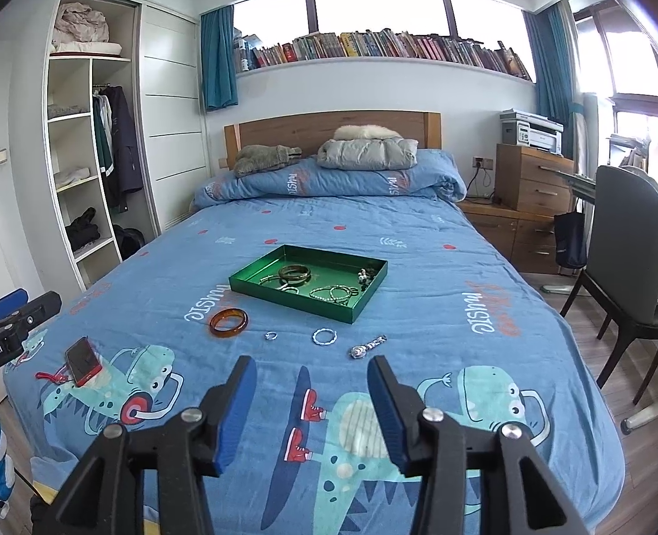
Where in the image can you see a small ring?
(271,336)

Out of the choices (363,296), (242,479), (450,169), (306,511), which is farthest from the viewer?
(450,169)

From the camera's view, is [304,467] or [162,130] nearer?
[304,467]

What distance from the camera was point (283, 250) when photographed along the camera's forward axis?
762 millimetres

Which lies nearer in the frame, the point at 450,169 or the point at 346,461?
the point at 346,461

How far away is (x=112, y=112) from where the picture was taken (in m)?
1.087

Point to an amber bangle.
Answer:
[228, 322]

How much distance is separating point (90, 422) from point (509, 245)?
2.081 meters

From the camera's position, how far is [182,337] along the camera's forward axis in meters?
0.464

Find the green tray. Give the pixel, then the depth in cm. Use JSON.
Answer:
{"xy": [243, 282], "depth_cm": 58.0}

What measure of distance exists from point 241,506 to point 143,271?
0.810 meters

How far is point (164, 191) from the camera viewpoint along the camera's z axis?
5.110 ft

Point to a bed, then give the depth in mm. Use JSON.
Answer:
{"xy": [406, 272], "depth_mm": 660}

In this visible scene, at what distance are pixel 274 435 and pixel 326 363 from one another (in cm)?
13.8

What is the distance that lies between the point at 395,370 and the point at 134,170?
1.729m

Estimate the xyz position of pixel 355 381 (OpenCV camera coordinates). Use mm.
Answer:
(39, 160, 368)

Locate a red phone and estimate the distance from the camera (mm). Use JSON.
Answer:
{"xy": [84, 360], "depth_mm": 390}

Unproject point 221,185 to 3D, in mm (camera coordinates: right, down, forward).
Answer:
(-638, -499, 1534)

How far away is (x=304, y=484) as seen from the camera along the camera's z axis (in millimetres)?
236

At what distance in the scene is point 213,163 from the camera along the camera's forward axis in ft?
6.701

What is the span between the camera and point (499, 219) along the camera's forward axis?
4.962 feet

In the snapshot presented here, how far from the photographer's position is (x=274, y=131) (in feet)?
5.989

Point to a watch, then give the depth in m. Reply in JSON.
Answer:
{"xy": [367, 347], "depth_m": 0.426}
